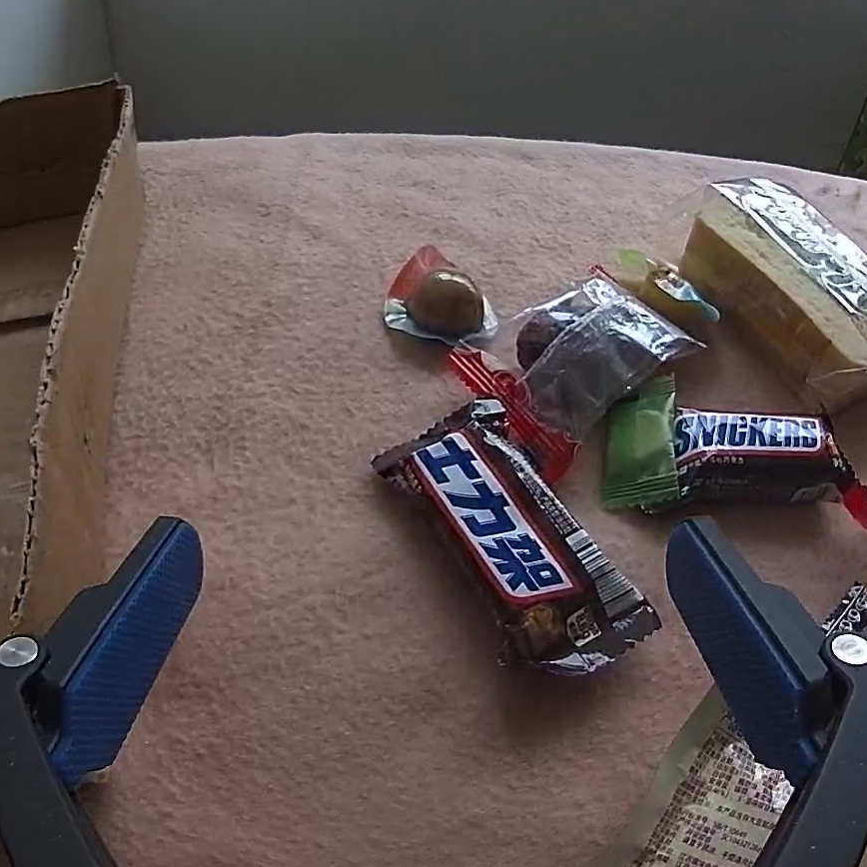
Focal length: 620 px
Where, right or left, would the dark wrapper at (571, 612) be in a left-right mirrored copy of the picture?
left
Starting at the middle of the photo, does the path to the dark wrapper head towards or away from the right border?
towards
